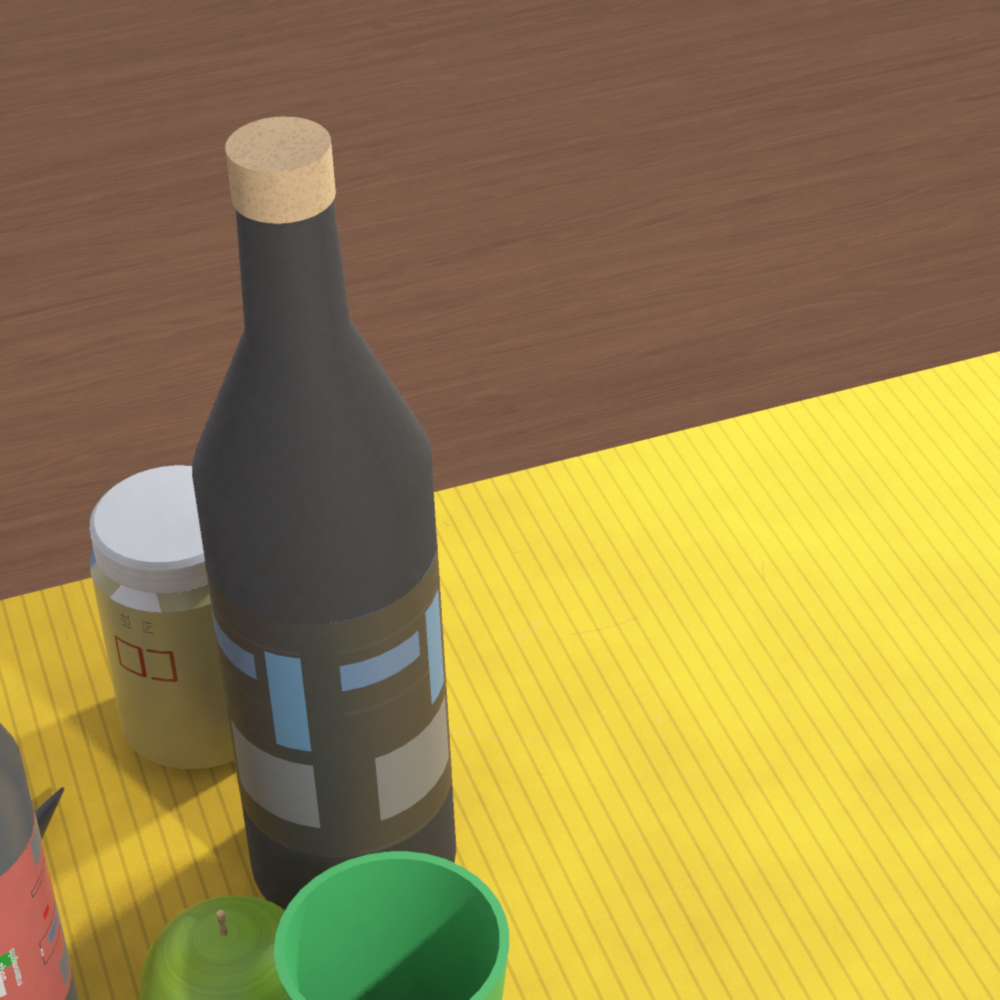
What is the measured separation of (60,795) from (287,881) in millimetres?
107

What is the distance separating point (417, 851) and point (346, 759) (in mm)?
62

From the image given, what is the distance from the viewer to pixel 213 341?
2194 mm

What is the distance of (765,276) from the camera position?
7.380ft

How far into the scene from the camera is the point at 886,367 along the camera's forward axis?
213.0cm

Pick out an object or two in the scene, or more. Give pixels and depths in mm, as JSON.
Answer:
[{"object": "bottle", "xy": [319, 547], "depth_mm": 696}]

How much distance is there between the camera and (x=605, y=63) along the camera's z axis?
2.582 metres

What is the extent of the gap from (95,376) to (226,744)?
133.9 cm

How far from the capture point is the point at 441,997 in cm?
74.2

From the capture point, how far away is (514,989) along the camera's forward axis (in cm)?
79.1

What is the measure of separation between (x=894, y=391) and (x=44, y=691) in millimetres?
406

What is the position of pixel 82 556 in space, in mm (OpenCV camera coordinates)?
(-358, 48, 1958)

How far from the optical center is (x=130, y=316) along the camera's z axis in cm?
223.0

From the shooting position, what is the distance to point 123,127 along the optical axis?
2506mm

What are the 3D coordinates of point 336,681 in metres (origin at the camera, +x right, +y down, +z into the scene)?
(-0.052, 0.058, 0.733)

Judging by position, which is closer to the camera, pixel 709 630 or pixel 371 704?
pixel 371 704

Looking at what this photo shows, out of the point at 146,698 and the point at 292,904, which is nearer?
the point at 292,904
